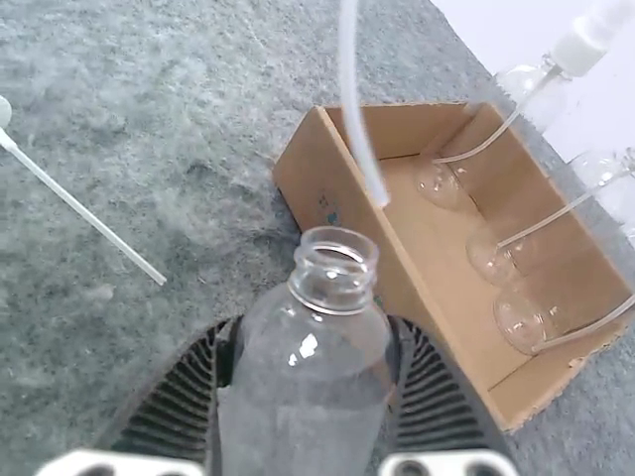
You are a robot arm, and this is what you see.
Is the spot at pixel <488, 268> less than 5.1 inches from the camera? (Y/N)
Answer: N
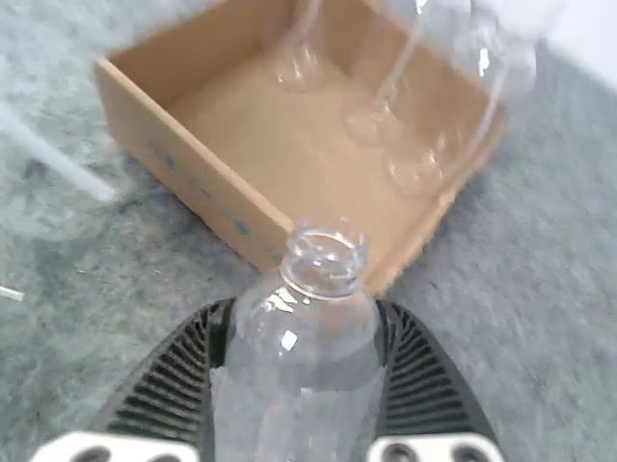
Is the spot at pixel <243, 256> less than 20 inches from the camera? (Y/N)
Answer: Y
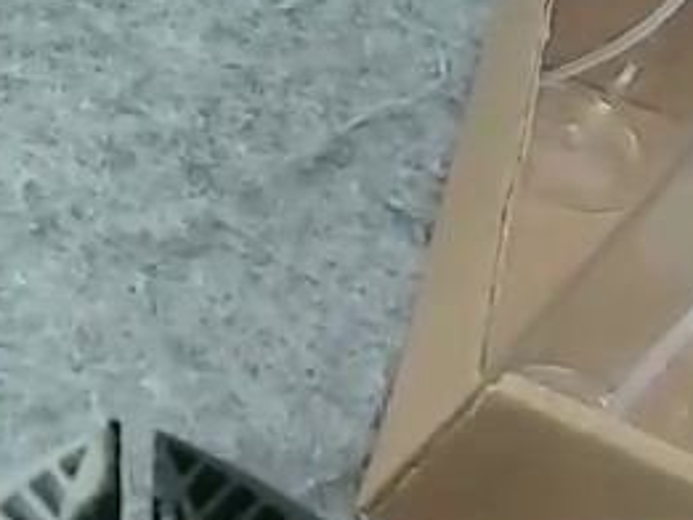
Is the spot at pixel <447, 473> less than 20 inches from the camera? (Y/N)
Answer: Y
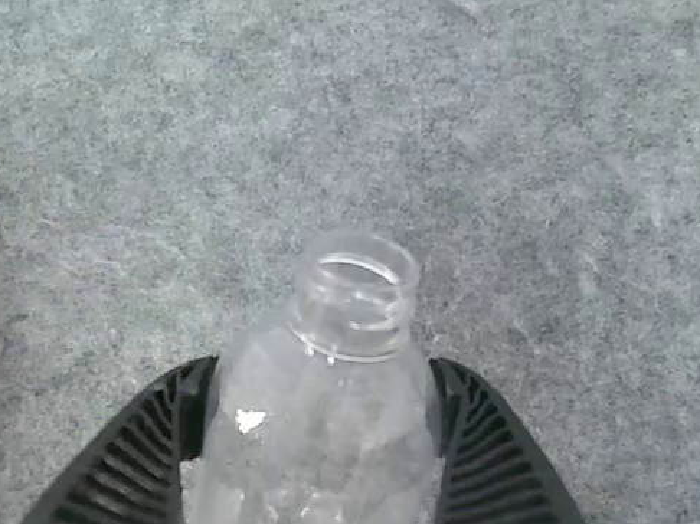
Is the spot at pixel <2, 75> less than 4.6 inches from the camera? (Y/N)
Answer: N
